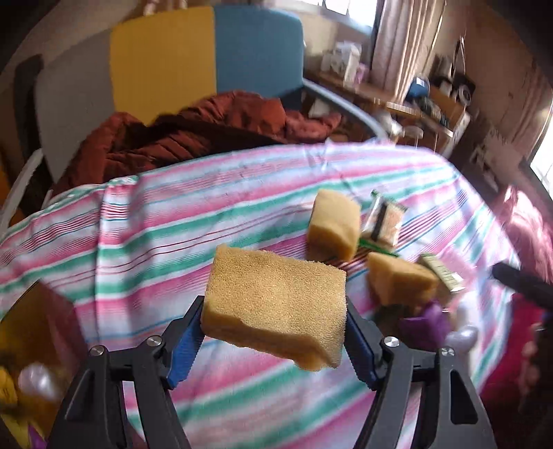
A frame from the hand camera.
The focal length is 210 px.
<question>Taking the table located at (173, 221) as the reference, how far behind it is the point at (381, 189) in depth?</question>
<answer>Approximately 9.4 cm.</answer>
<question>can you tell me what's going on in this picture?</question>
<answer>a black two-fingered gripper is at a tan, sponge-like block above a table with a colourful cloth and several small items, with a couch in the background.</answer>
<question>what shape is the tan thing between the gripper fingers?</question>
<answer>a rounded rectangular block</answer>
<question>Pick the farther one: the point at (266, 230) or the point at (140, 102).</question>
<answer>The point at (140, 102).</answer>
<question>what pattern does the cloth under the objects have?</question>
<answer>it has stripes in pink, green, white and other colours.</answer>
